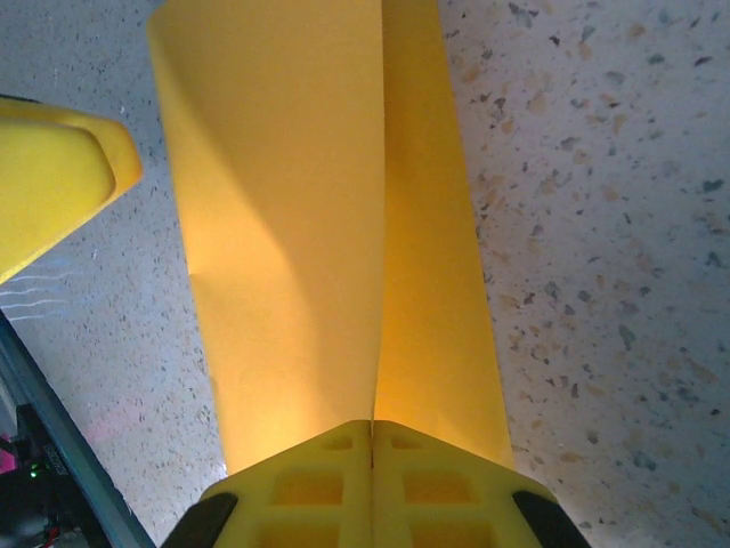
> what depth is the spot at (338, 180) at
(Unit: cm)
10.8 centimeters.
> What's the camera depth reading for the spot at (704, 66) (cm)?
6.8 centimeters.
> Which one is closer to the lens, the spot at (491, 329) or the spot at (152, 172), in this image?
The spot at (491, 329).
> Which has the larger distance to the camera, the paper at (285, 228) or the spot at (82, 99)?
The spot at (82, 99).
